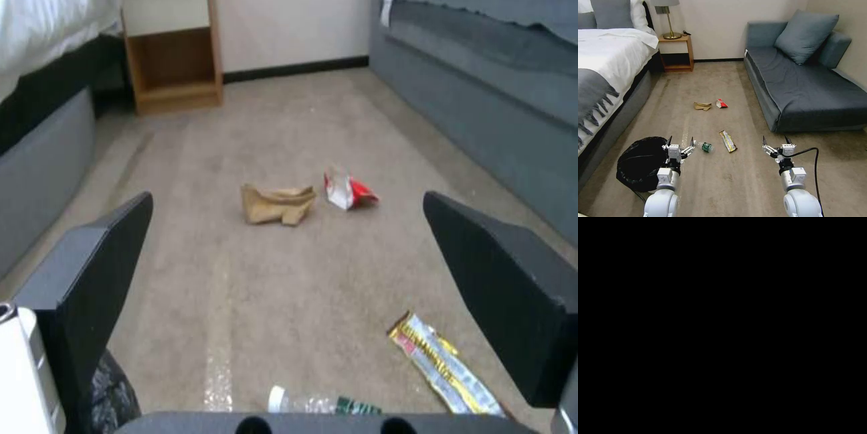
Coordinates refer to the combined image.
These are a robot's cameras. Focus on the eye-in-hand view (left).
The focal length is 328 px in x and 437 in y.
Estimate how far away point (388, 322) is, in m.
0.564
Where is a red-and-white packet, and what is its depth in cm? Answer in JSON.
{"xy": [348, 193], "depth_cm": 81.6}
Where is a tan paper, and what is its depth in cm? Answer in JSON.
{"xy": [276, 203], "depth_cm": 82.0}
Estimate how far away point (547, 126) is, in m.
0.673
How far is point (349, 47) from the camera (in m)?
1.807
